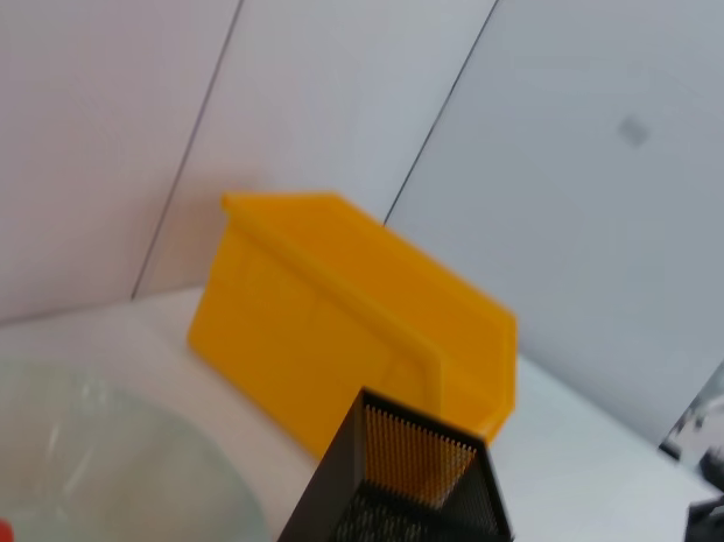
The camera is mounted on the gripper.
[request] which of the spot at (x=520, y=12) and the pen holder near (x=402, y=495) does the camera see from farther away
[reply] the spot at (x=520, y=12)
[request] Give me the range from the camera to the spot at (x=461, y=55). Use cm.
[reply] about 78.7 cm
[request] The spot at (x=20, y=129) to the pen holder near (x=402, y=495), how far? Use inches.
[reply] about 10.7 in
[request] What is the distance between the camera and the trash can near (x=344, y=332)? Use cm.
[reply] about 43.3 cm
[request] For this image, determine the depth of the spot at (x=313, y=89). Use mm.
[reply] about 579 mm
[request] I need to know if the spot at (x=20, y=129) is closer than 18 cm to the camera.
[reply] no
